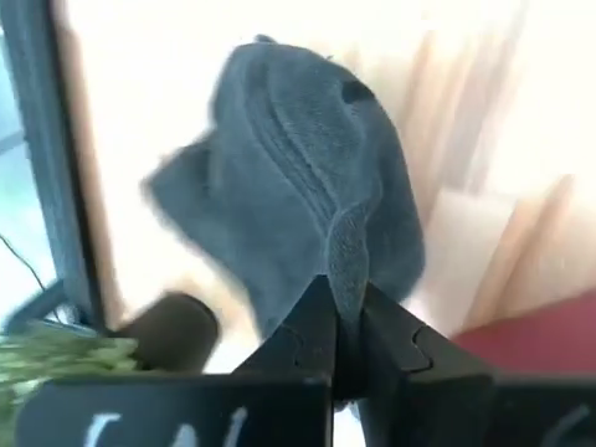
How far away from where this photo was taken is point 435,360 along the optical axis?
0.06m

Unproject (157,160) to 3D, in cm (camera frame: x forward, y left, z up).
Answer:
(28.0, 9.8, 4.3)

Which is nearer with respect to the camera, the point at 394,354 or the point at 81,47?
the point at 394,354

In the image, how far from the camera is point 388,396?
2.64 inches

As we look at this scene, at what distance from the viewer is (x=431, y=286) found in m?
0.26

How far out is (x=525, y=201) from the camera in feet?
0.71

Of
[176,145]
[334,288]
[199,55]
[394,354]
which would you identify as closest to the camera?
[394,354]

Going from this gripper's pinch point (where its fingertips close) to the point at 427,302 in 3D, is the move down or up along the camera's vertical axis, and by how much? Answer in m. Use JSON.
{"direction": "down", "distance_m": 0.033}

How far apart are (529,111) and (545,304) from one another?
0.387 feet

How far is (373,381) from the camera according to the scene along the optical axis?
0.248 feet

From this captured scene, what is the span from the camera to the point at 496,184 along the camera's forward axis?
0.22 metres

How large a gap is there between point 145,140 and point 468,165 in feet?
0.68

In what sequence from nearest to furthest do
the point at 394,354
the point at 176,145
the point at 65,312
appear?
1. the point at 394,354
2. the point at 176,145
3. the point at 65,312

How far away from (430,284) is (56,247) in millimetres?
303

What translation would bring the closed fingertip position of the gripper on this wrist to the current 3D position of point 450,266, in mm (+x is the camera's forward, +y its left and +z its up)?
(141, -84, -7)

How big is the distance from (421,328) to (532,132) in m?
0.17

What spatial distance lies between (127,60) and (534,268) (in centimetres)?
27.9

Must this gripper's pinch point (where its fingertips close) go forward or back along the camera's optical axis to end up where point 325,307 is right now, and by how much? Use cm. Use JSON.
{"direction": "back", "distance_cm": 2.6}

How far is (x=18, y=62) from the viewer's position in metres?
0.26

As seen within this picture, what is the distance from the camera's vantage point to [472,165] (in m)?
0.22

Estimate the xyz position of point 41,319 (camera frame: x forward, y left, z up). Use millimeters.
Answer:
(377, 241, -90)

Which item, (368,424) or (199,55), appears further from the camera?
(199,55)

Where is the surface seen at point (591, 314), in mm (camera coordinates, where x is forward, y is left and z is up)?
(205, -153, -48)

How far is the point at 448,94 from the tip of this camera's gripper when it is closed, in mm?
145

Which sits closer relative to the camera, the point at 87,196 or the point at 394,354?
the point at 394,354

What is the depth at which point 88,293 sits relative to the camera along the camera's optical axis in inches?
13.99

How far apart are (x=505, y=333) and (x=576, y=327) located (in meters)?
0.04
